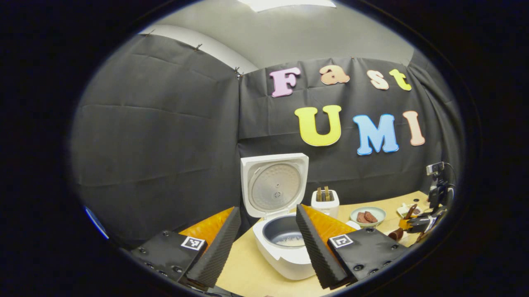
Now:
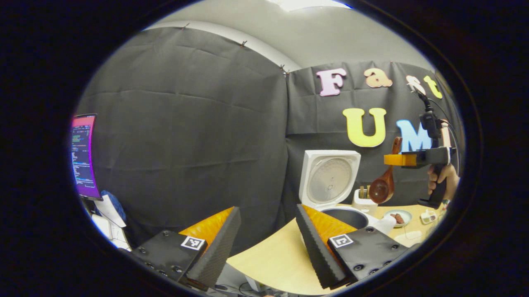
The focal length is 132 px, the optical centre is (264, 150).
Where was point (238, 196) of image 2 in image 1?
[193, 207]
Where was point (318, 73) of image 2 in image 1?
[271, 74]
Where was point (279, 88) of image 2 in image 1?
[232, 92]
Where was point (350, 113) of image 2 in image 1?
[302, 113]
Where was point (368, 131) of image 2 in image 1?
[321, 129]
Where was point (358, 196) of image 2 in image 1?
[316, 198]
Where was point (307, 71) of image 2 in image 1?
[260, 73]
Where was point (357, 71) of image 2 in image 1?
[312, 70]
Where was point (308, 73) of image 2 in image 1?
[262, 74]
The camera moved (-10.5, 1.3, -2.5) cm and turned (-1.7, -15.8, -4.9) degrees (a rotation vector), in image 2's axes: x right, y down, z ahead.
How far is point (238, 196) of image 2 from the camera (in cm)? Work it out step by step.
Same point in image 1: (193, 207)
Lens distortion: too large to triangulate
Depth ≈ 81.7 cm
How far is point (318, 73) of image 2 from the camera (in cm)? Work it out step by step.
Same point in image 1: (271, 74)
Lens distortion: too large to triangulate
Depth ≈ 102.0 cm
